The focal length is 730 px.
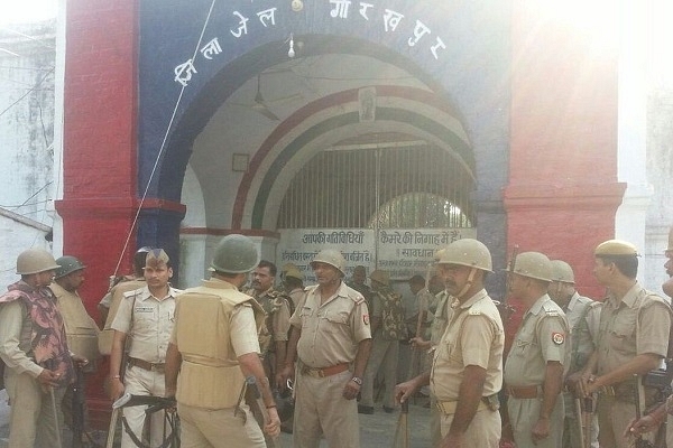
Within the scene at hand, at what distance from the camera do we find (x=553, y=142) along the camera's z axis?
5.58m

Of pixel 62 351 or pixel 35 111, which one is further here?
pixel 35 111

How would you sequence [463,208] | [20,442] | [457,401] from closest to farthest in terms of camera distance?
1. [457,401]
2. [20,442]
3. [463,208]

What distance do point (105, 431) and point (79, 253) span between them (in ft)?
5.78

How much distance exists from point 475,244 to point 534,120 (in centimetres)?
222

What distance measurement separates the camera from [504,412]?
550cm

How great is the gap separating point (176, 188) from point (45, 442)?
2.74 meters

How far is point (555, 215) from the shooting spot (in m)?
5.49

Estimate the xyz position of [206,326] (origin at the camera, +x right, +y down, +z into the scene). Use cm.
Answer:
(-69, 55, 390)

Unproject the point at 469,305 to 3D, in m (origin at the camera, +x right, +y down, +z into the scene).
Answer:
(0.68, 0.41, 3.73)

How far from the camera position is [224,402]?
3861 mm

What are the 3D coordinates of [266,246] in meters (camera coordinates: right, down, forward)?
(-1.01, 0.33, 10.54)

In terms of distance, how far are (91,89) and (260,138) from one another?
3.14m

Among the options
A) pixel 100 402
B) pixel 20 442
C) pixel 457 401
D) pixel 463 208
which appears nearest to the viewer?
pixel 457 401

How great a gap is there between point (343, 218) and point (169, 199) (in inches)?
148

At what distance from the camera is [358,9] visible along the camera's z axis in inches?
246

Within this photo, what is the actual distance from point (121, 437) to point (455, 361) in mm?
3284

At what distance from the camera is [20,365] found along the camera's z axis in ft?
16.5

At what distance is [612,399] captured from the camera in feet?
14.8

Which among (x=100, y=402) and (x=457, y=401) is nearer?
(x=457, y=401)

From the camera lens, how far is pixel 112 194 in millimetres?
7070

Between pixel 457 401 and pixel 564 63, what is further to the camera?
pixel 564 63

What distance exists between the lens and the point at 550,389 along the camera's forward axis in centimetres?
419
